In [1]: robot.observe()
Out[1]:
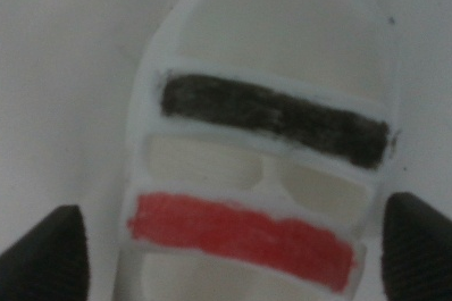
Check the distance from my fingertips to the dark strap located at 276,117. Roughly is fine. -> about 41 mm
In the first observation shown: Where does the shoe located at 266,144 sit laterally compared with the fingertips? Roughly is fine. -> right 4 mm
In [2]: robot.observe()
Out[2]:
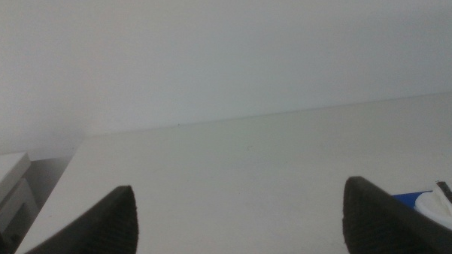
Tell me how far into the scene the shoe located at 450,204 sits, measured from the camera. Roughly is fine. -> about 365 mm
